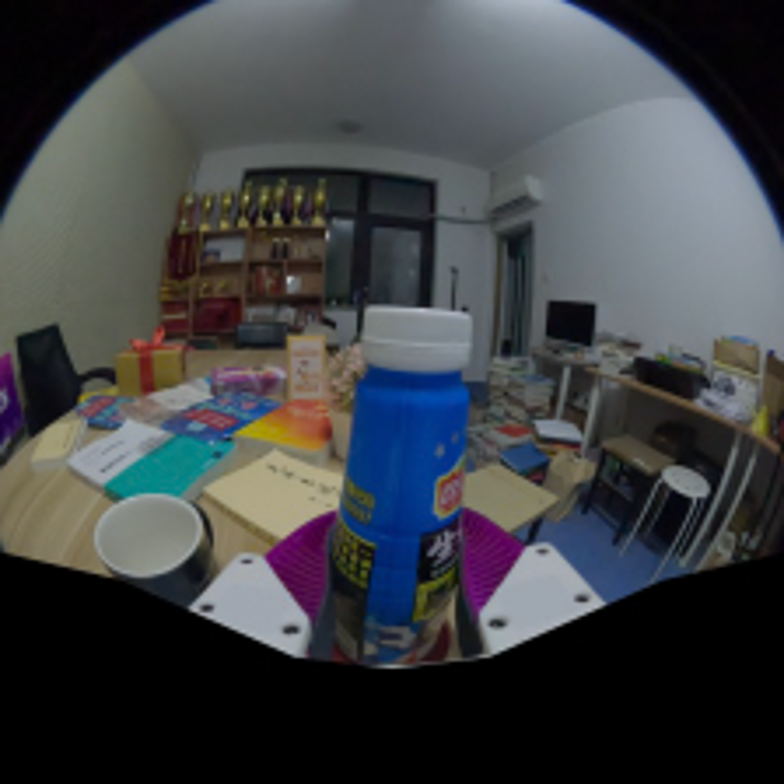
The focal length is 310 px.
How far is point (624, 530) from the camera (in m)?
1.280
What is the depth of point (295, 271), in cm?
299.5
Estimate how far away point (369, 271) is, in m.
3.389
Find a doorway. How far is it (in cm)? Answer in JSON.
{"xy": [386, 246], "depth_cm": 337.2}
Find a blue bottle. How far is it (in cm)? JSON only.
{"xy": [404, 491], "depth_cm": 8.8}
